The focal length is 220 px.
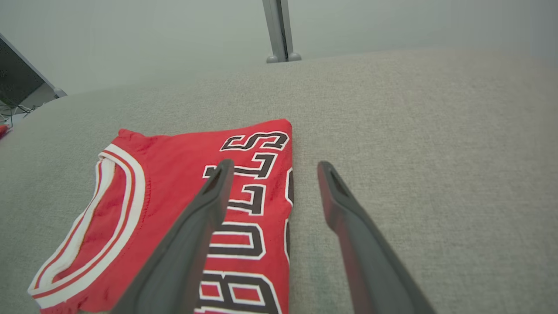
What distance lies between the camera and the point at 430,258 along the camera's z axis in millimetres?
150

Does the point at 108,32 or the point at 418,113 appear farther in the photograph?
the point at 108,32

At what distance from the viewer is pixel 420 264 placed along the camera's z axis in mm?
149

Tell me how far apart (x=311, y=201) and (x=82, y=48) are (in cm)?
98.4

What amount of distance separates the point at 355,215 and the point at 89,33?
0.98m

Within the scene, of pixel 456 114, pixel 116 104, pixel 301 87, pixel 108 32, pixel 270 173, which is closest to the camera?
pixel 270 173

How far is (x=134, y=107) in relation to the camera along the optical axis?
361 mm

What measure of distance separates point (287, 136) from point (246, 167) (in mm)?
52

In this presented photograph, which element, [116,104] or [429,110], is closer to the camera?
[429,110]

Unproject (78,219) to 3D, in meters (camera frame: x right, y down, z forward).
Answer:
(-0.196, 0.064, 0.203)

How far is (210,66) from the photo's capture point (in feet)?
2.33

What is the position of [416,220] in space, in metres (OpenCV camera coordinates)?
(0.109, 0.053, 0.167)

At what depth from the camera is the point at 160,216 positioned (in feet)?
0.60

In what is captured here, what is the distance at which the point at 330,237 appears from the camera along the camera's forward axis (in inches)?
6.70

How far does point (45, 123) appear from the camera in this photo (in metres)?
0.41

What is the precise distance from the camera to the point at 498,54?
0.30 m

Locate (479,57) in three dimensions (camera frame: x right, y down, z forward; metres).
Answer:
(0.289, -0.139, 0.294)

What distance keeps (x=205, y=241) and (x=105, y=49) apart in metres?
0.94

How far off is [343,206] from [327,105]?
8.28 inches

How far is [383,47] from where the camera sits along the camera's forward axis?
58.8 centimetres

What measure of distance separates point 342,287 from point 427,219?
86 millimetres

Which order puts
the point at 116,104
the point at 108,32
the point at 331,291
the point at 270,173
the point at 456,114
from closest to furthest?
the point at 331,291
the point at 270,173
the point at 456,114
the point at 116,104
the point at 108,32

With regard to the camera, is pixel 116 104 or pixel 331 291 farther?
pixel 116 104
